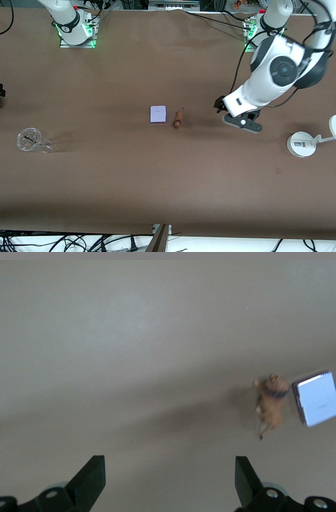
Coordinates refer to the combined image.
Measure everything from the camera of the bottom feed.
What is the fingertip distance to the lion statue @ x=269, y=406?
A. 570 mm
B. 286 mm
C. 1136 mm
B.
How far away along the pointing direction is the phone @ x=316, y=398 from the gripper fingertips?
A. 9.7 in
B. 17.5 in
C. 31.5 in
A.
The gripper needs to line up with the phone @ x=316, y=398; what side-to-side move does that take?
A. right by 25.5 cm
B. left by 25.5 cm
A.
